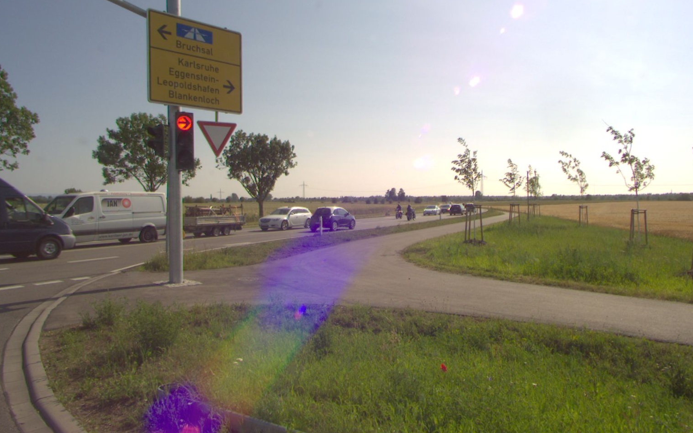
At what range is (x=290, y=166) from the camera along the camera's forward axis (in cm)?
5272

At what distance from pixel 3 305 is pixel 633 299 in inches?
446

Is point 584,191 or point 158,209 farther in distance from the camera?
point 584,191

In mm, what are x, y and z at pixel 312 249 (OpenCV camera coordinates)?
(-1340, 1258, 17832)

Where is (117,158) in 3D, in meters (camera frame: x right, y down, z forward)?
(-19.35, -4.76, 38.21)

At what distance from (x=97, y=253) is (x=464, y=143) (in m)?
15.9

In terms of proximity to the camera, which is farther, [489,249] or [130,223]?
[130,223]

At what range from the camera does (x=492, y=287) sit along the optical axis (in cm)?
993

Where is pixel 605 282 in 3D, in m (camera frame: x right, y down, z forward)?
(6.10, 1.49, 10.36)

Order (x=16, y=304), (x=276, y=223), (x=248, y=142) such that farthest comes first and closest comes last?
1. (x=248, y=142)
2. (x=276, y=223)
3. (x=16, y=304)

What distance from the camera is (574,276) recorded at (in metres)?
10.9

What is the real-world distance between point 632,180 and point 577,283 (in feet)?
45.8

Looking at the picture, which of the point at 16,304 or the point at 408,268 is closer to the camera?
the point at 16,304

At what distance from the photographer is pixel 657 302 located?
8730 mm

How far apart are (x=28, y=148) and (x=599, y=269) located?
104ft

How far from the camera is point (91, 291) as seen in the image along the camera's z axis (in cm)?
824

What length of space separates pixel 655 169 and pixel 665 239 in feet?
18.9

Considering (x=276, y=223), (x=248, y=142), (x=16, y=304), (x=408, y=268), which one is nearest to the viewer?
(x=16, y=304)

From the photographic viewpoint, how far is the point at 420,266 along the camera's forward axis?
1350 cm

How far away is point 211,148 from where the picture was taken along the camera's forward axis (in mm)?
10044

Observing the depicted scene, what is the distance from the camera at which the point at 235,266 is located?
12446 mm

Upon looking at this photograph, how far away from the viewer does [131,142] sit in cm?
3648

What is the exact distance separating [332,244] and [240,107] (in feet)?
36.4
